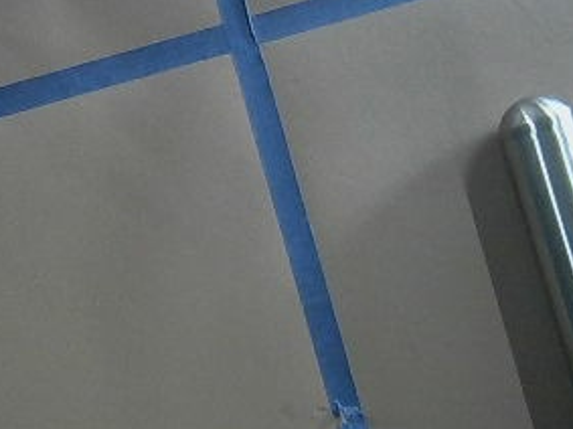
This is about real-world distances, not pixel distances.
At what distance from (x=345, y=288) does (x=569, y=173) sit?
0.080 meters

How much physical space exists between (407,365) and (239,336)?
5.7cm

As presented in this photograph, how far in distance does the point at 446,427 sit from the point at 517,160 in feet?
0.302

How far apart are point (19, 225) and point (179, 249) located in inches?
2.13

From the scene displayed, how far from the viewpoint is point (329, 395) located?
1.039 ft

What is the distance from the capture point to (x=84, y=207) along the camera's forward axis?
1.025 feet

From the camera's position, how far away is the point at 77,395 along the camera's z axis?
0.309 metres

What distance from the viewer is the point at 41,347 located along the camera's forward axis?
1.014 feet

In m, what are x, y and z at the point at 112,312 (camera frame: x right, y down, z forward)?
(-0.058, 0.033, 0.312)

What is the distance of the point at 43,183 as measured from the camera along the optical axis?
31.1 centimetres

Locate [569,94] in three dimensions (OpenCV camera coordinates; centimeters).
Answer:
(9.5, -4.0, 32.8)

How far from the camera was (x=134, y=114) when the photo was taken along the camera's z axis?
31.5 cm

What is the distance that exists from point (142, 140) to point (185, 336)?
0.068m

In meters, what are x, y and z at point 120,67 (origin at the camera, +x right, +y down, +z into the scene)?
(-0.056, -0.049, 0.315)

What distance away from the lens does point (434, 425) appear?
31.9 cm

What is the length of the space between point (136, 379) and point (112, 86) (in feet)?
0.325

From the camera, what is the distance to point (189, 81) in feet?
1.040

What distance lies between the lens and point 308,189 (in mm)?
319
